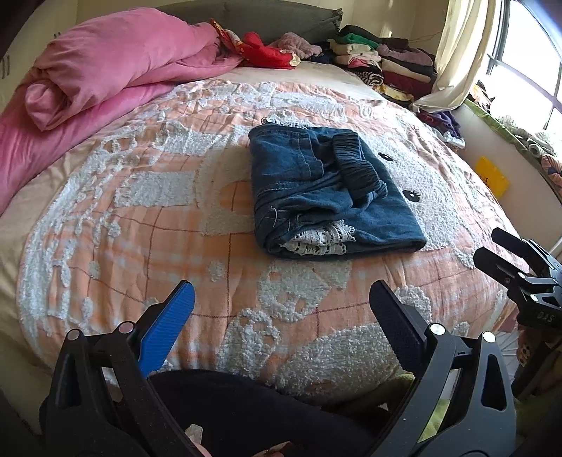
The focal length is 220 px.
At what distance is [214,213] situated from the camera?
0.216 metres

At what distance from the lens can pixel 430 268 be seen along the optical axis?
21.3 centimetres

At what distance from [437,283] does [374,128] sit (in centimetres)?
39.6

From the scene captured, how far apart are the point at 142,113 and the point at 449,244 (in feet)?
2.168

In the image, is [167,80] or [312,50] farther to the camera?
[312,50]

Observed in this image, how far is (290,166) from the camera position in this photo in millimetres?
203

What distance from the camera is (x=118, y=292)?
0.151 meters

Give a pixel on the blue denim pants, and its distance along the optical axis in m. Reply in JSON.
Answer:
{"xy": [326, 197], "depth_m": 0.175}

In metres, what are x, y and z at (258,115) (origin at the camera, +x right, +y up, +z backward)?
(-0.042, 0.206, -0.373)

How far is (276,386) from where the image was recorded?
0.156 meters

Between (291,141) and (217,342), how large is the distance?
218mm

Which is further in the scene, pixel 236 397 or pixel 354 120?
pixel 354 120

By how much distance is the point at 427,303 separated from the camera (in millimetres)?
188

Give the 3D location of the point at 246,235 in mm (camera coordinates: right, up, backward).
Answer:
(-32, -10, -205)

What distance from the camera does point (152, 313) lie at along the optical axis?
0.073 m

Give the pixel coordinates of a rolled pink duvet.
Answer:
[105,70]

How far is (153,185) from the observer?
0.232 meters

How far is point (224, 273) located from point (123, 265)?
103 mm

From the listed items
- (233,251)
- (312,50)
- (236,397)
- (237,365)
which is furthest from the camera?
(312,50)
